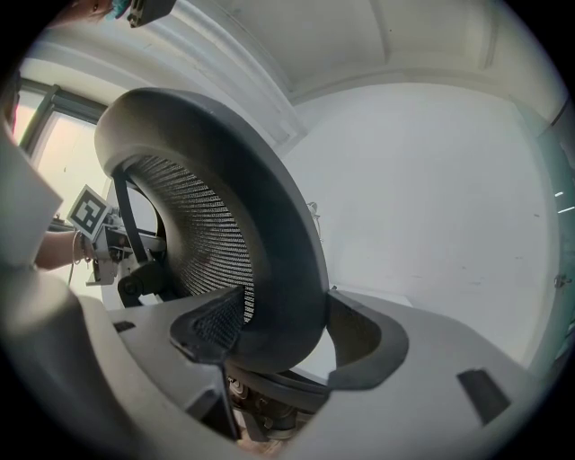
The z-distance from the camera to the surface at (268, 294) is 8.2 centimetres.
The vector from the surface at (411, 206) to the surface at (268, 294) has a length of 83.8 centimetres.
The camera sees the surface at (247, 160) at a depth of 6.0 centimetres.
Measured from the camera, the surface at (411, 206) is 56.8 centimetres away.
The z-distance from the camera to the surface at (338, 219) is 77.6 centimetres.
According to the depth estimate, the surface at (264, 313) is 8.5 centimetres from the camera.
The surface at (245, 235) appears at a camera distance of 8.0 centimetres.
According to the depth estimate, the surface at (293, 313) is 8.0 centimetres from the camera.
